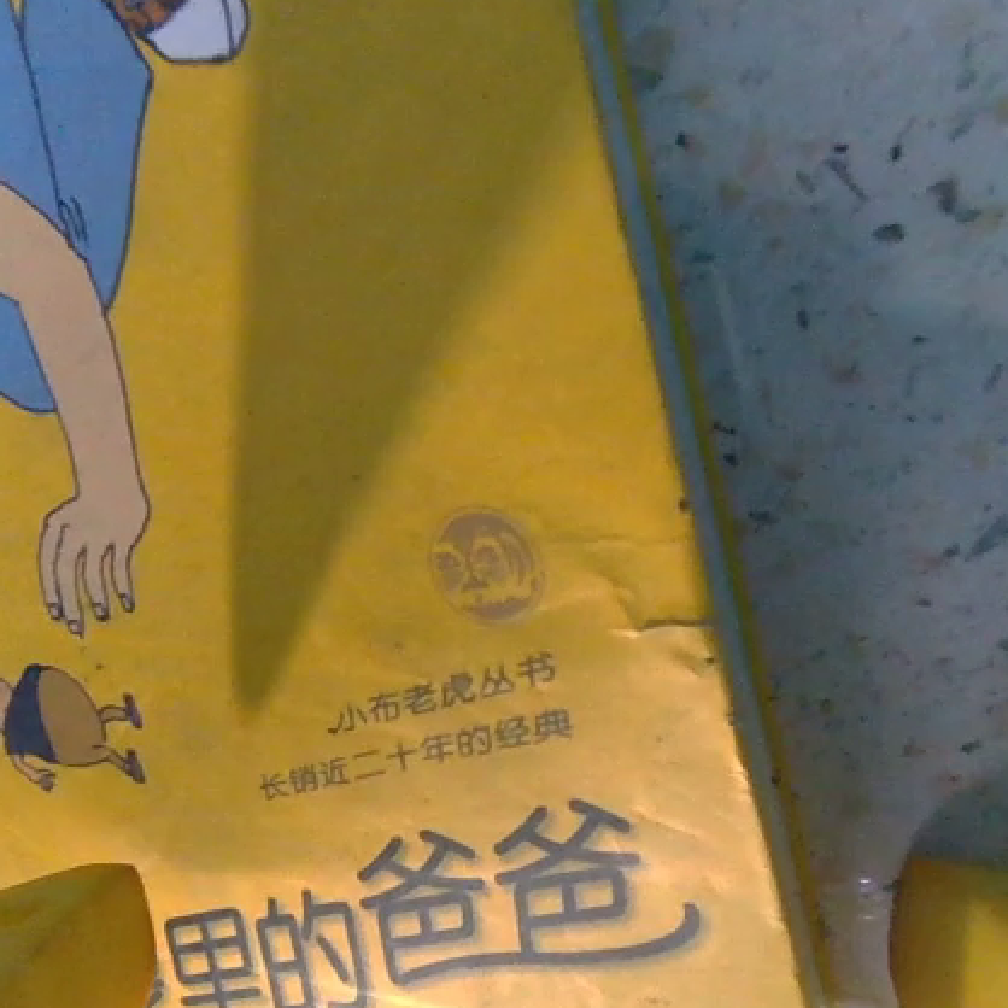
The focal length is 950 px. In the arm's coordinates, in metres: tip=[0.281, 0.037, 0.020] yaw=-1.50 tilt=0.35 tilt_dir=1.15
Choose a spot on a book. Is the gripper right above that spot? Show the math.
Book: pixel (336, 579)
Where the gripper would land: (519, 912)
Offset right in the picture ≈ -0.016 m
Offset up in the picture ≈ 0.033 m
Picture right, in the arm's axes = (cos(yaw), sin(yaw)) = (cos(-1.50), sin(-1.50)) = (0.071, -0.997)
Picture up, in the arm's axes = (-sin(yaw), cos(yaw)) = (0.997, 0.071)
Move = offset right * picture right + offset up * picture up = -0.016 * (0.071, -0.997) + 0.033 * (0.997, 0.071) = (0.032, 0.018) m
Goal = tip + move = (0.281, 0.037) + (0.032, 0.018) = (0.313, 0.055) m
Length of the move = sqrt(0.032^2 + 0.018^2) = 0.037 m
Lined up (within 0.02 m)? 0.037 >= 0.02, so no
